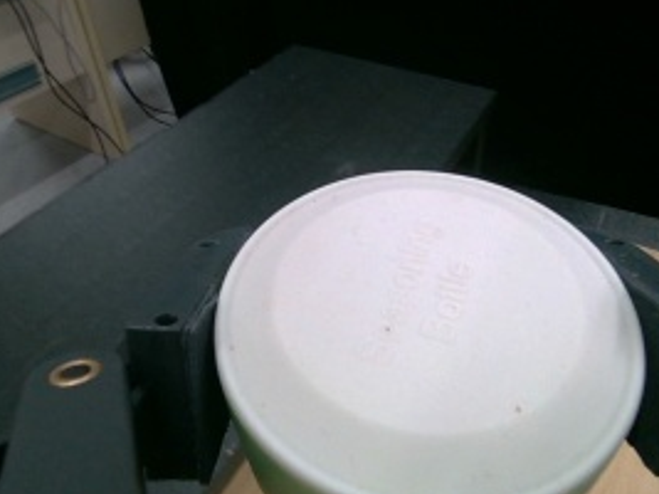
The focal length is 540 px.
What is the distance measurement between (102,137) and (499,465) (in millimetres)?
1883

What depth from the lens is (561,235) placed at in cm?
8.4

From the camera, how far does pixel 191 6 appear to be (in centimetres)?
139.6

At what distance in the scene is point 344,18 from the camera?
47.77 inches

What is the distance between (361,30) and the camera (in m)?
1.204

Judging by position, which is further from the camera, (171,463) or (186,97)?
(186,97)

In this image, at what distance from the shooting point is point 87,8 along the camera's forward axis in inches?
57.28

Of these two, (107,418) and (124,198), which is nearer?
(107,418)

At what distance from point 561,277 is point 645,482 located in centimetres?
47.0

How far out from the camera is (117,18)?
1.553 metres

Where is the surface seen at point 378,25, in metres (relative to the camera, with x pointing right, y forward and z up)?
(0.110, 1.171, 0.489)

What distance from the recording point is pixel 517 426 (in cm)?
6.3

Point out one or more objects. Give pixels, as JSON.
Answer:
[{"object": "white lid", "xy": [433, 344]}]

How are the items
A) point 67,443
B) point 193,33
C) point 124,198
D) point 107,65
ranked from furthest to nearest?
point 107,65, point 193,33, point 124,198, point 67,443

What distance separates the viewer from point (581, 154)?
3.553 feet

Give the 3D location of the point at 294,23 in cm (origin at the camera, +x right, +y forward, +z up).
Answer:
(-8.3, 130.1, 54.6)

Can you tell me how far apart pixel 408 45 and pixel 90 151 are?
143.2 centimetres
